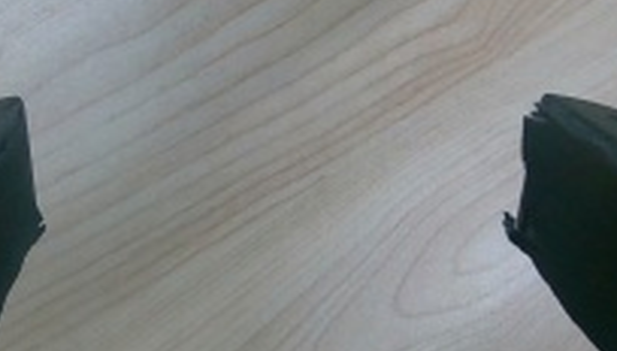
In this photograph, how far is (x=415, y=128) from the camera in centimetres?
20.3

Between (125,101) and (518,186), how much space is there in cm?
12.1

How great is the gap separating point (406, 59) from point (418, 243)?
56mm

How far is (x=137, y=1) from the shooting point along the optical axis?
7.68 inches

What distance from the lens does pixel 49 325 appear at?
0.18 meters

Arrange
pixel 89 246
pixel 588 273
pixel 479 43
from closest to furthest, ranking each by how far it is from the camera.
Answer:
pixel 588 273 < pixel 89 246 < pixel 479 43

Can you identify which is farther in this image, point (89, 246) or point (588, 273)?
point (89, 246)

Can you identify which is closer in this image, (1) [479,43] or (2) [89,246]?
(2) [89,246]

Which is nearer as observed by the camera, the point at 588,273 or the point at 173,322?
the point at 588,273

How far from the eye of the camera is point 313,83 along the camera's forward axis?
0.20 m

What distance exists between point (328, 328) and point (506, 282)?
5.5 centimetres

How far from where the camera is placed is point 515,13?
211 mm

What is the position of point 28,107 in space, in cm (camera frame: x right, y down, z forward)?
(-8.4, -2.0, 18.8)

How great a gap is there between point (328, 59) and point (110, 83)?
6.6cm

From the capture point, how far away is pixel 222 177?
19.4 cm

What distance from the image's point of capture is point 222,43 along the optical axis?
0.20 meters

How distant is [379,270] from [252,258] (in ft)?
0.12

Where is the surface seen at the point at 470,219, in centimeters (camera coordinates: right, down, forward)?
(4.7, 1.3, 20.3)

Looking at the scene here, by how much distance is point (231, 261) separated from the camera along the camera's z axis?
0.19m

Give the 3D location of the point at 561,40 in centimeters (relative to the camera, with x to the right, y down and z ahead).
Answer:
(7.8, -4.2, 21.2)

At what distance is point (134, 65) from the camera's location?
0.634 ft

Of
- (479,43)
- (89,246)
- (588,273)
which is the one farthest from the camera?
(479,43)

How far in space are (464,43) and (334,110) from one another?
0.05m
